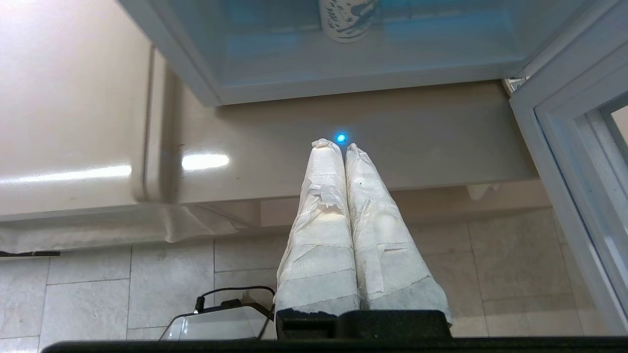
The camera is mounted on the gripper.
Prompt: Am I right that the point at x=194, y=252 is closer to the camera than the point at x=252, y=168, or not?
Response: no

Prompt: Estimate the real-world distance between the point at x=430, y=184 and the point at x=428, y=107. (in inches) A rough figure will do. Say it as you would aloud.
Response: four inches

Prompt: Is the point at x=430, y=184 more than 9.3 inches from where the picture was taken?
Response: yes

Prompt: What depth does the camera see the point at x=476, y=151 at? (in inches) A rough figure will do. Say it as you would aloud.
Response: fourteen inches

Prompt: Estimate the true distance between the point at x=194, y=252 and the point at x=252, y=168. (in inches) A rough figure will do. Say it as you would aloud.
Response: thirty-nine inches

